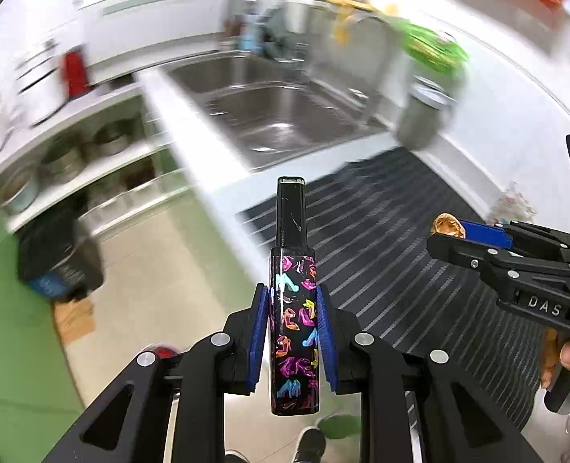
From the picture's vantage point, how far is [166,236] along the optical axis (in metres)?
1.233

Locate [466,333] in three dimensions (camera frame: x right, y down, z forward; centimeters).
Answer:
(26.7, 15.1, 26.8)

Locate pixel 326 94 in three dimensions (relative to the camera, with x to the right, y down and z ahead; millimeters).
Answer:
(121, -405, 643)

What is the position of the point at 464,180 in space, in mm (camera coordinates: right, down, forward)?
(446, -128, 484)

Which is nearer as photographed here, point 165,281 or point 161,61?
point 161,61

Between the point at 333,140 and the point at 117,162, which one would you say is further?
the point at 117,162

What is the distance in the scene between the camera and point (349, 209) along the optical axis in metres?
0.374

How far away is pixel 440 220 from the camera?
0.513ft

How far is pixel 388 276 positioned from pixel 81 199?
1.465 m

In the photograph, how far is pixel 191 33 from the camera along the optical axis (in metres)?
0.666

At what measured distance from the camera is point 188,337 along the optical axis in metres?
0.958

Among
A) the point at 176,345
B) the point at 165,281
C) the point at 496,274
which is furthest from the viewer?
the point at 165,281

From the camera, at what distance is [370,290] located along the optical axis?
296mm

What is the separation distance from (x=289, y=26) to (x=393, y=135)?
1.616 ft

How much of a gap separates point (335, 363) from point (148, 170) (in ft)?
4.815

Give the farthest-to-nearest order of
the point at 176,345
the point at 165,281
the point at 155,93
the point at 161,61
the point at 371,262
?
the point at 165,281, the point at 176,345, the point at 161,61, the point at 155,93, the point at 371,262

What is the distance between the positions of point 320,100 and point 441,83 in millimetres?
338

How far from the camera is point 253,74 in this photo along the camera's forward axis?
2.808 ft

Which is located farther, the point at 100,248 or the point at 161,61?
the point at 100,248

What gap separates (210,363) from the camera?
66mm

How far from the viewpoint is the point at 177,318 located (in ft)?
3.281

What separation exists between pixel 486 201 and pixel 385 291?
0.421 meters

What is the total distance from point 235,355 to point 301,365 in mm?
34
